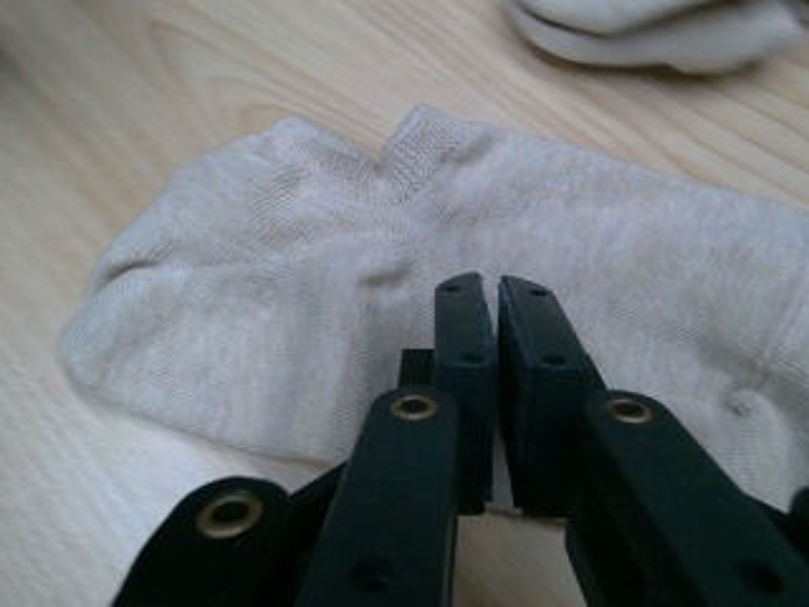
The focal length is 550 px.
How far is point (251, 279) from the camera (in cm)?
11.6
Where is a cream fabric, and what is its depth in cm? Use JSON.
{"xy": [704, 36], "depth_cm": 13.4}
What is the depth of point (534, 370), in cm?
7.3
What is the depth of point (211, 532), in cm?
5.4
